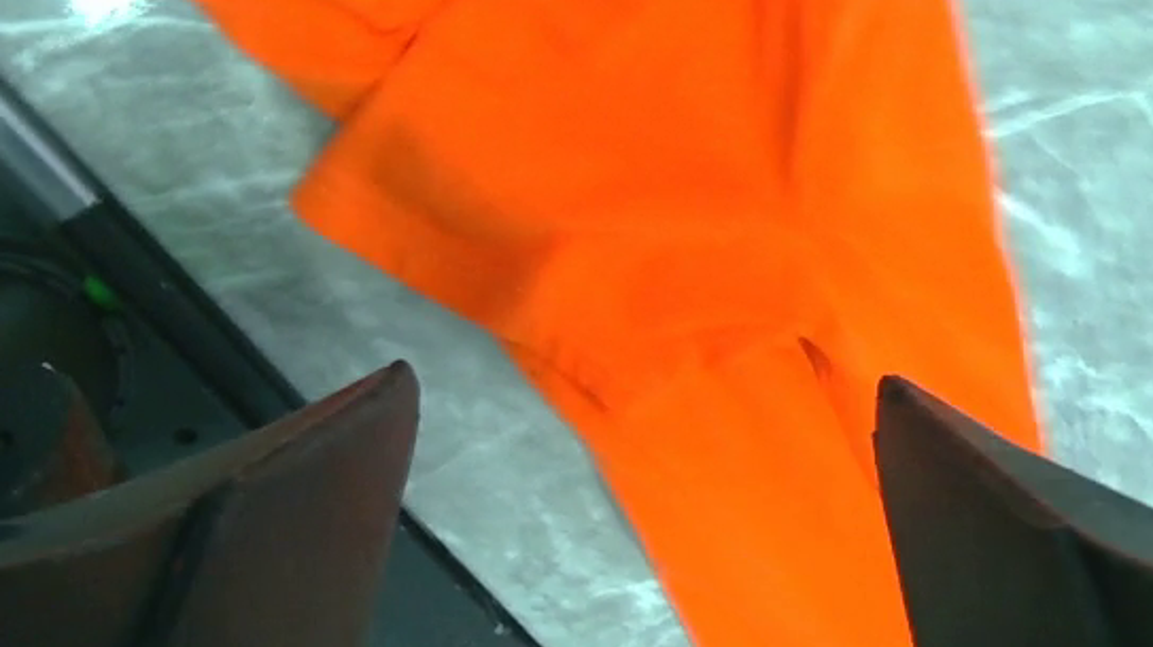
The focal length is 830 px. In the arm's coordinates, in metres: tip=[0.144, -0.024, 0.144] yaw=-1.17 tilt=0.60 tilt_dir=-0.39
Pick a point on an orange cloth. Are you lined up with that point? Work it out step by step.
Orange cloth: at (621, 30)
Spot straight below the gripper: (478, 179)
Offset right in the picture ≈ 0.048 m
Offset up in the picture ≈ 0.041 m
Picture right, in the arm's axes = (cos(yaw), sin(yaw)) = (cos(-1.17), sin(-1.17)) = (0.390, -0.921)
Picture up, in the arm's axes = (-sin(yaw), cos(yaw)) = (0.921, 0.390)
Move = offset right × picture right + offset up × picture up = 0.048 × (0.390, -0.921) + 0.041 × (0.921, 0.390) = (0.056, -0.028) m
Goal = tip + move = (0.144, -0.024) + (0.056, -0.028) = (0.200, -0.052) m
Length of the move = √(0.056² + (-0.028)²) = 0.063 m
Lined up (within 0.02 m)? 0.063 ≥ 0.02, so no
